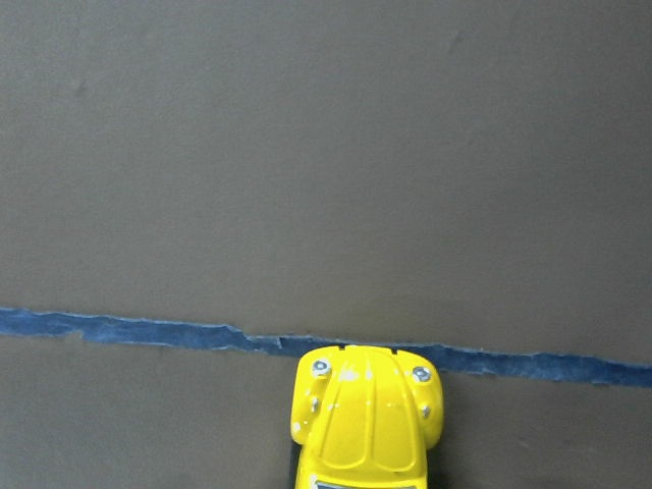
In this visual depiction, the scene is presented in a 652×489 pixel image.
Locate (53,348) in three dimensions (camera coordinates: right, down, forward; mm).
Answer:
(-95, 35, 164)

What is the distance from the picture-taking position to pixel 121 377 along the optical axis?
0.542 feet

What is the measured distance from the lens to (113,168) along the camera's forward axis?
6.31 inches

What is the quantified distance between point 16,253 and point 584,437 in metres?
0.209

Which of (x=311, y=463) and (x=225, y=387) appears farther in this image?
(x=225, y=387)

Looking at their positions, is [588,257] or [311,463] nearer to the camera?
[311,463]

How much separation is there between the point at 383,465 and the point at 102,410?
0.099m

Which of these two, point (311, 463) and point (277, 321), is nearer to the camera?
point (311, 463)

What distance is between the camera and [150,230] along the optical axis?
0.531 ft

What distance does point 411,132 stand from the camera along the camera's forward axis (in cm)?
16.0

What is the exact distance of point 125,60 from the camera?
15.8 centimetres

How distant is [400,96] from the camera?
0.524 ft

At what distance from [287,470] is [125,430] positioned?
0.193 feet

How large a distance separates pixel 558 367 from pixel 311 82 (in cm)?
13.1

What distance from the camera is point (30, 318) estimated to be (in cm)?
16.3

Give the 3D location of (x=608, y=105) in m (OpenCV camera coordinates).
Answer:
(0.096, -0.048, 0.161)

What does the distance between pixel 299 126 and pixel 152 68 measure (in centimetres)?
5.2

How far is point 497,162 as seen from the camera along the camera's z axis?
0.530ft

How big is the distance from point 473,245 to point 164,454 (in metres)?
0.131

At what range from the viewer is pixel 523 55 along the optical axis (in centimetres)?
15.9

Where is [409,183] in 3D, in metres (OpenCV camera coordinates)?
(0.028, -0.022, 0.162)
